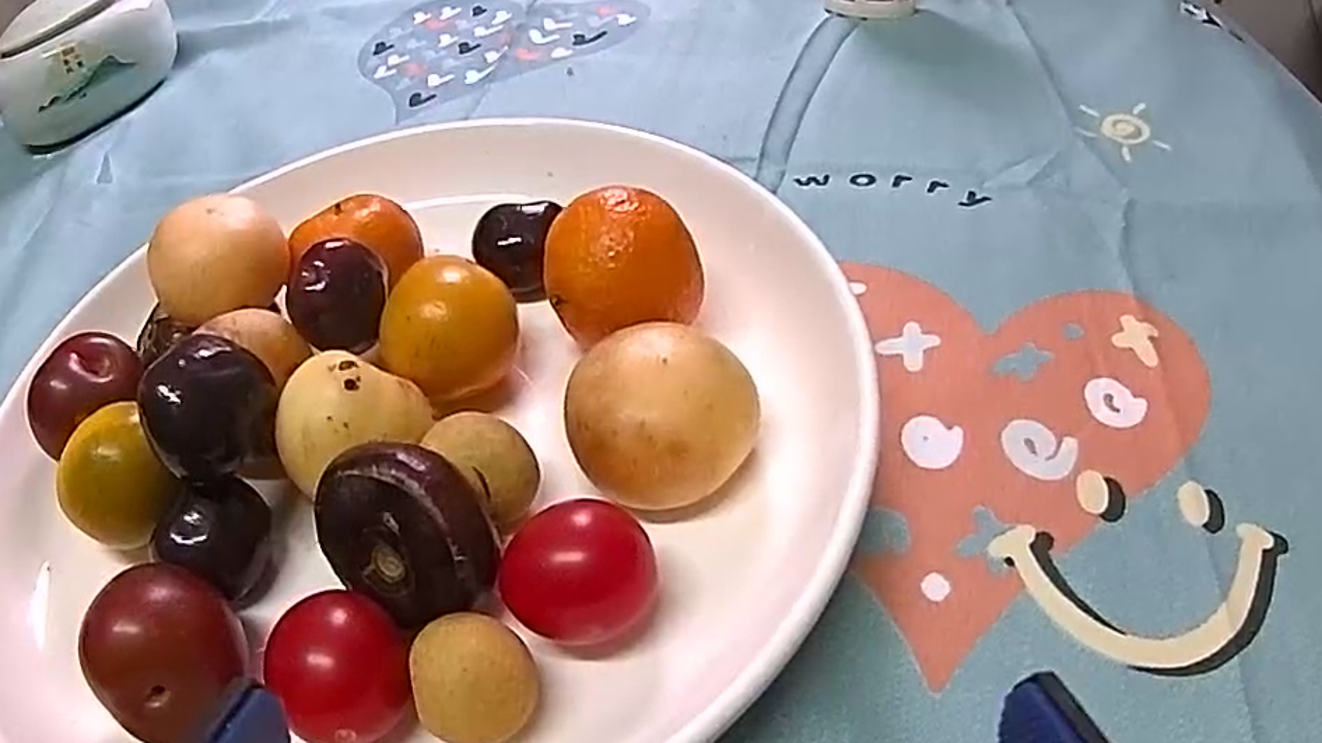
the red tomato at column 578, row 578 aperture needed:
3.2 centimeters
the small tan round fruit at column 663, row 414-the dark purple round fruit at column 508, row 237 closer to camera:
the small tan round fruit
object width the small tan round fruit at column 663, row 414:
4.4 centimeters
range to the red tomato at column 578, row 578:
16.8 centimeters
